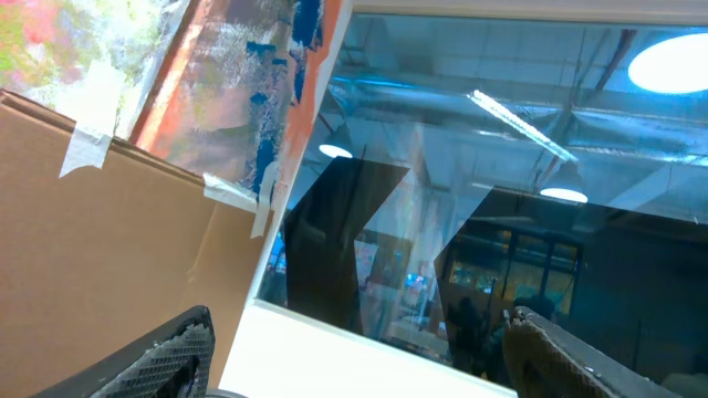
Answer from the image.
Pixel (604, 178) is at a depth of 78 cm.
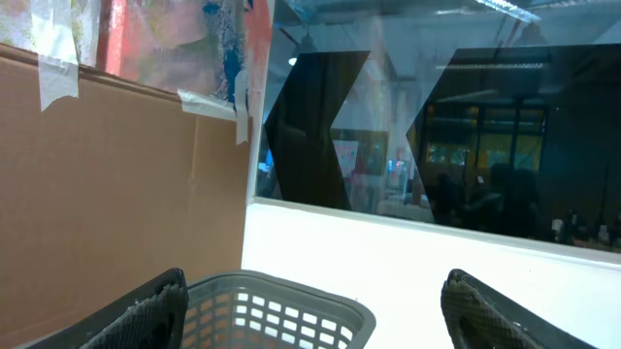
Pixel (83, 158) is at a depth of 48 cm.
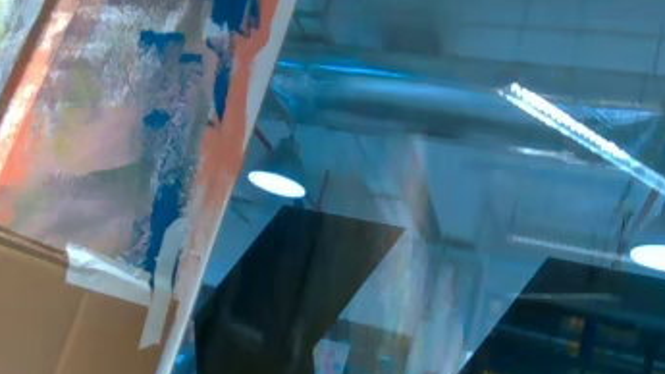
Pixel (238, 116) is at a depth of 103 cm.
